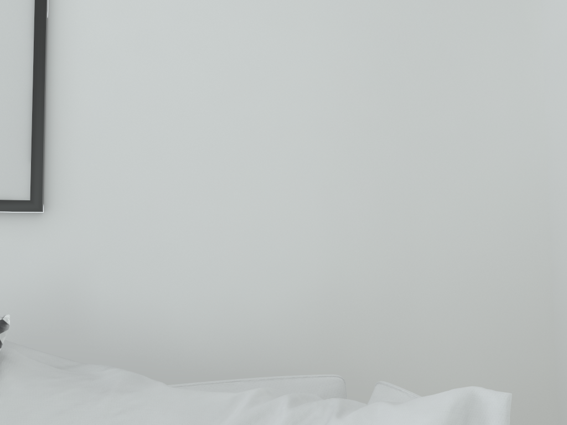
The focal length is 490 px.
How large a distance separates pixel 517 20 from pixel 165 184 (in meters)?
0.96

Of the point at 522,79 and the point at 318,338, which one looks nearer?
the point at 318,338

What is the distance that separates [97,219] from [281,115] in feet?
1.37

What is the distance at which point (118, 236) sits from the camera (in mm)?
911

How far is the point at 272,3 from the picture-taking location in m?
1.03

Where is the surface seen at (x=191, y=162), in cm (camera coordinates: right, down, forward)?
(-18, -10, 96)

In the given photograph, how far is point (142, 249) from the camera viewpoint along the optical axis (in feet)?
3.02

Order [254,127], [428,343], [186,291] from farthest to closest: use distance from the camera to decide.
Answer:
[428,343] > [254,127] > [186,291]

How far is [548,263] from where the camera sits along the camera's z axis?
47.9 inches

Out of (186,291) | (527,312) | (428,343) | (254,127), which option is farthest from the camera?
(527,312)

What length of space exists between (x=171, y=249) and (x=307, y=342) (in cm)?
34

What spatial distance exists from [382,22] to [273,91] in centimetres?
31

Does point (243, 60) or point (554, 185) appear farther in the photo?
point (554, 185)

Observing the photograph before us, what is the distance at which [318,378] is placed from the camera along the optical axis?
78 cm

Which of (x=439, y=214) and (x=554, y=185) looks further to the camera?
(x=554, y=185)

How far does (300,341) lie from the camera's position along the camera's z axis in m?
1.01

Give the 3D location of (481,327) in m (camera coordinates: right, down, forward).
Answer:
(0.46, 0.27, 1.14)

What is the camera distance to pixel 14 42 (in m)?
0.87

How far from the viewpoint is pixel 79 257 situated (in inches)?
35.0

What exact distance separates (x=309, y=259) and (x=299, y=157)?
8.4 inches

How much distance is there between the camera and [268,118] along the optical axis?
1.01 metres

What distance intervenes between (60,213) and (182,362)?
1.17 feet

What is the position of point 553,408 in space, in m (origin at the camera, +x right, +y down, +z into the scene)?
(0.66, 0.48, 1.19)
